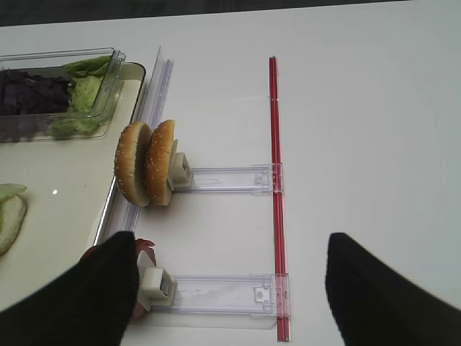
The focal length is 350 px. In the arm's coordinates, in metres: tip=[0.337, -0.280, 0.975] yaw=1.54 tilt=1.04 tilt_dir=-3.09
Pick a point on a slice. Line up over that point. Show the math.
Slice: pixel (133, 142)
Where the gripper would land: below the image
Error right in the image ≈ -0.110 m
Error up in the image ≈ 0.173 m
Image right, in the arm's axes = (cos(yaw), sin(yaw)) = (cos(1.54), sin(1.54)) = (0.031, 1.000)
Image up, in the arm's axes = (-sin(yaw), cos(yaw)) = (-1.000, 0.031)
Move = error right · image right + error up · image up = -0.110 · (0.031, 1.000) + 0.173 · (-1.000, 0.031) = (-0.176, -0.105) m
New position = tip + move = (0.337, -0.280) + (-0.176, -0.105) = (0.161, -0.385) m
Length of the move = √((-0.176)² + (-0.105)²) = 0.205 m
Already lined up (within 0.02 m)? 0.205 ≥ 0.02, so no
